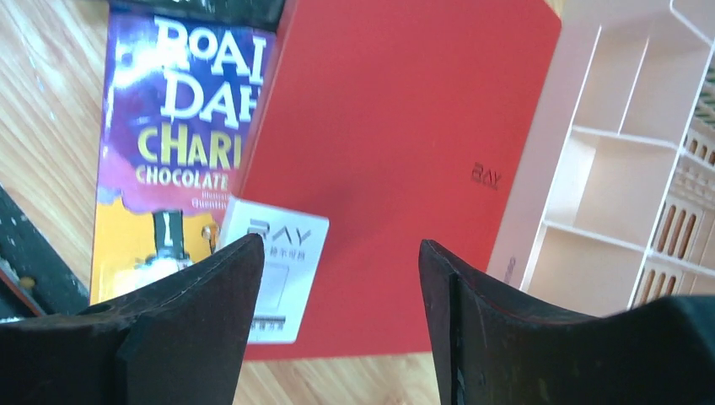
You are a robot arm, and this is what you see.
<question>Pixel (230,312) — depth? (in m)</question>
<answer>It's roughly 0.112 m from the lens.</answer>
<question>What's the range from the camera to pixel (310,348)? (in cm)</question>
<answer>I'd estimate 23.3 cm.</answer>
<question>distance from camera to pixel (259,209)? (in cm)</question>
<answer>It's 19.7 cm away.</answer>
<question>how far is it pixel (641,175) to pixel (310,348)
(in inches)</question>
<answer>My estimate is 11.3 in.</answer>
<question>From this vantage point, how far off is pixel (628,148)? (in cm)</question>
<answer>Maybe 28.7 cm.</answer>
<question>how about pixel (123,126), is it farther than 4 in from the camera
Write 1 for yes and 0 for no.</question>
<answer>1</answer>
